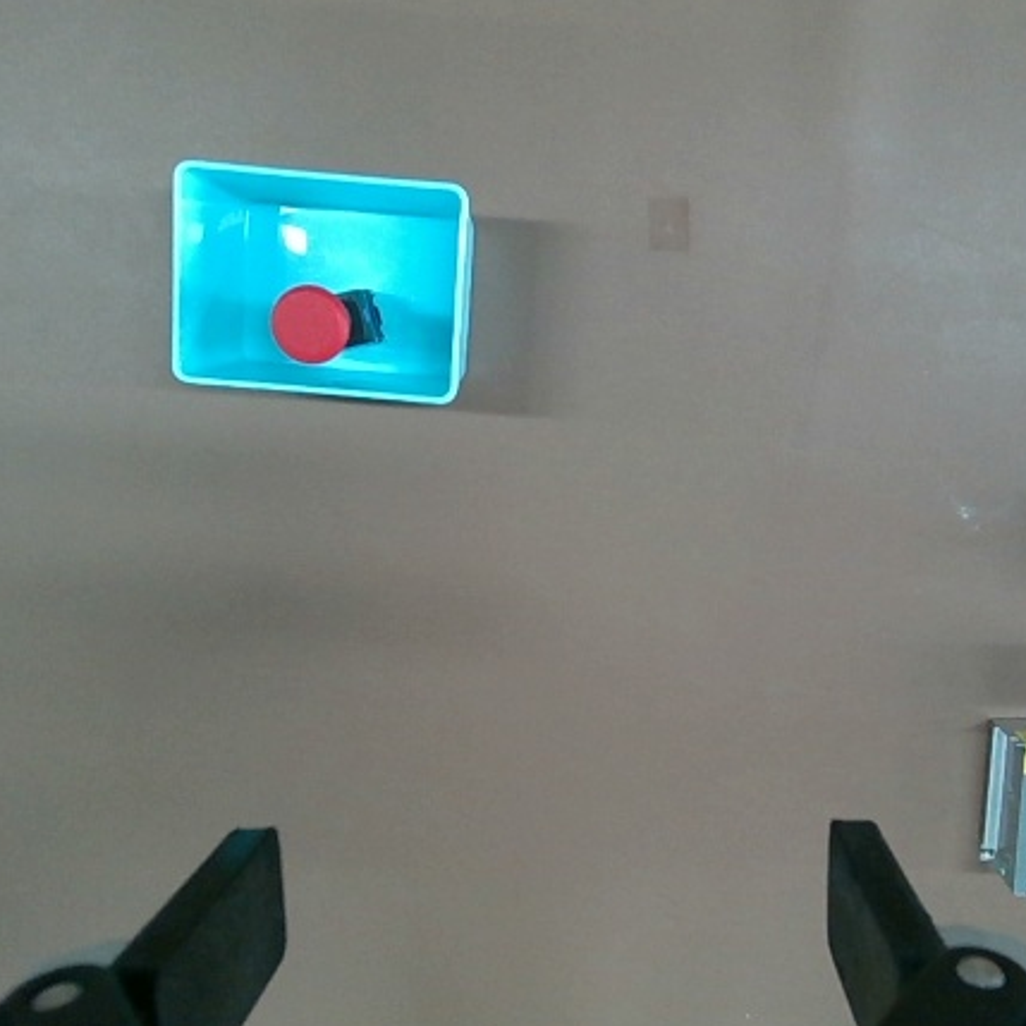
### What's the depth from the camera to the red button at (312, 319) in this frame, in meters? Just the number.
0.459

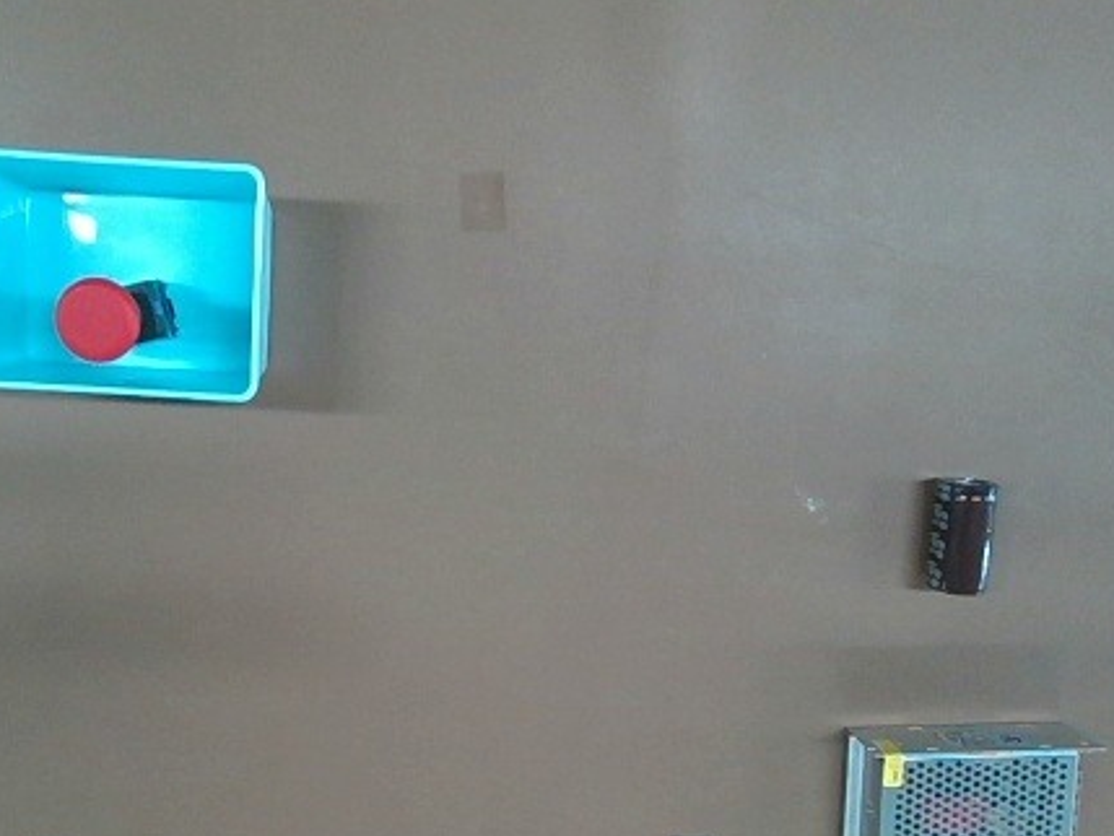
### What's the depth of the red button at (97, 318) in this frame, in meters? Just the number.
0.462

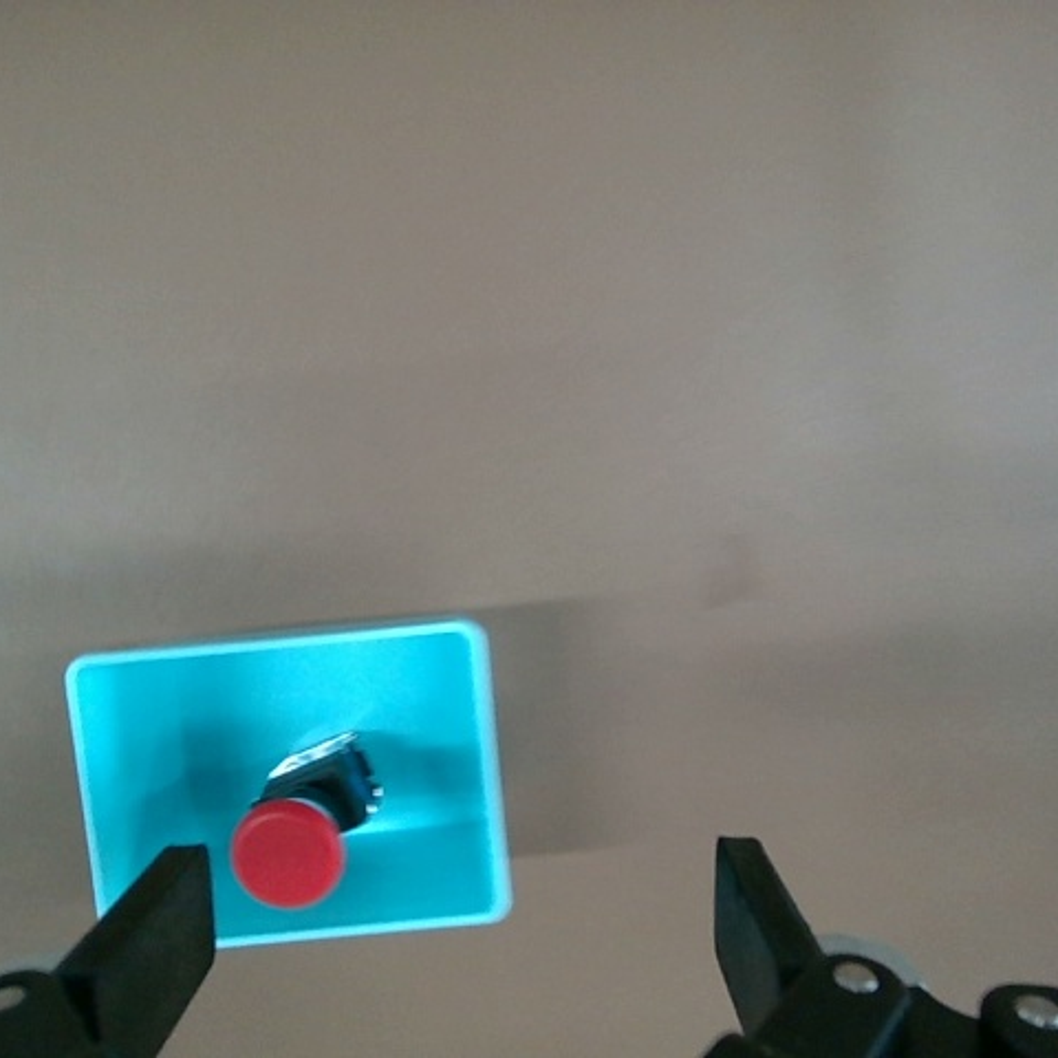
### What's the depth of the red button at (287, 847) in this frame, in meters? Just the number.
0.288

